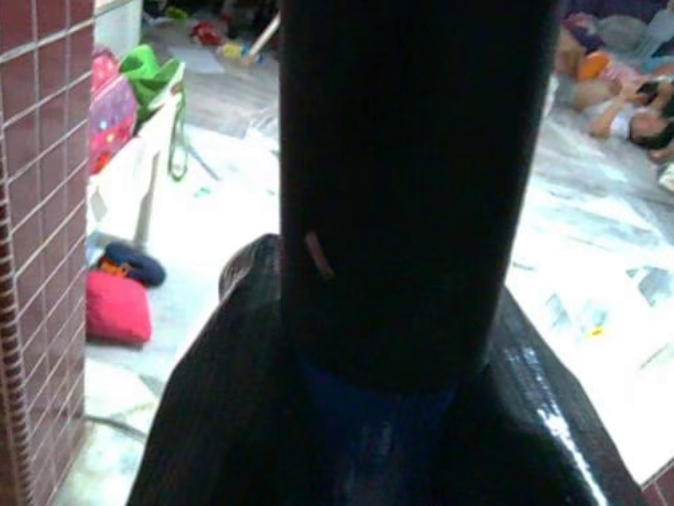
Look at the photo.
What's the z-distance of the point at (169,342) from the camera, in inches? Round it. 42 inches.
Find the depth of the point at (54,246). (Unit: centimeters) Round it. 54 centimeters.
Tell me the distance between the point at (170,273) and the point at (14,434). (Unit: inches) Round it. 25 inches.
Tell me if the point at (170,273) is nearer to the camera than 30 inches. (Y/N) N.
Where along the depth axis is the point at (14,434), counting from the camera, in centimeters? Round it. 59 centimeters.
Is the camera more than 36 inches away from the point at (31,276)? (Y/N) N.
